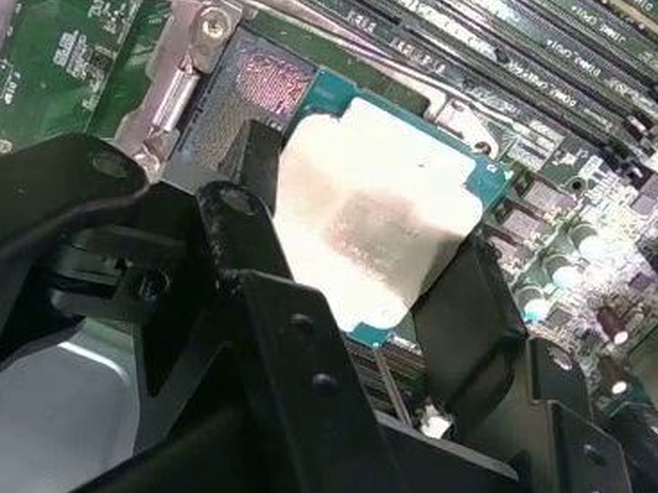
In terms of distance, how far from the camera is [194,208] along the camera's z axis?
0.111m

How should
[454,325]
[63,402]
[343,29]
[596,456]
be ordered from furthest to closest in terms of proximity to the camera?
[63,402] → [343,29] → [454,325] → [596,456]

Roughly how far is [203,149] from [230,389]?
0.125 meters

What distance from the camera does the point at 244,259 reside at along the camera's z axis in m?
0.098

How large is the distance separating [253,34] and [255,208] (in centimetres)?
8.4

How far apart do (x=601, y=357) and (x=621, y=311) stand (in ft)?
0.066

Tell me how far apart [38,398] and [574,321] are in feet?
0.568

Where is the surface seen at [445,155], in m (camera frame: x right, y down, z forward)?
(0.023, -0.018, 0.140)

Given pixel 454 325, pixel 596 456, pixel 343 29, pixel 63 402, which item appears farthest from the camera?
pixel 63 402

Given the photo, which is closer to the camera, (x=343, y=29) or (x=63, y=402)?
(x=343, y=29)

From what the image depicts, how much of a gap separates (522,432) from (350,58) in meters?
0.119

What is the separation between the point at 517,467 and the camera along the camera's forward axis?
9.8 centimetres

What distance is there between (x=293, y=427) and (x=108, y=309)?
0.045 metres

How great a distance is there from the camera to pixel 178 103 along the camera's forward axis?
18.9cm

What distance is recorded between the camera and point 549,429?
3.80 inches

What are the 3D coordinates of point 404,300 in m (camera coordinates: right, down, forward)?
(0.016, 0.012, 0.155)

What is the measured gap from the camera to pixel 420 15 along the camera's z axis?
185 millimetres

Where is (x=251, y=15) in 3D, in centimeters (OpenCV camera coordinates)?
(-2.0, -6.0, 18.3)

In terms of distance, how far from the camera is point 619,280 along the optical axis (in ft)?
0.759

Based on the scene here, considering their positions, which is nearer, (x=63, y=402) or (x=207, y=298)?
(x=207, y=298)

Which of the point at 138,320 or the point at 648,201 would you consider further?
the point at 648,201

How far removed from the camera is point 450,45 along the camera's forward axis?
0.620 ft

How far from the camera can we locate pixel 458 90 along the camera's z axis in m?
0.196
